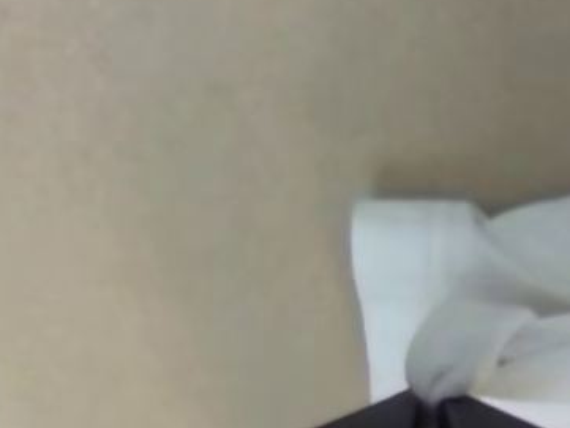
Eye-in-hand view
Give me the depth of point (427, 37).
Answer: Estimated at 16.7 cm.
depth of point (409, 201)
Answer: About 17.7 cm from the camera.
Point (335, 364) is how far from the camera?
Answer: The depth is 19.5 cm.
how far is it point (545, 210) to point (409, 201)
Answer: I'd say 4.5 cm.
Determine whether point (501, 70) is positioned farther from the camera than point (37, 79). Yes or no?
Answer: no
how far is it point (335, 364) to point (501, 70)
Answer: They're about 11.9 cm apart.
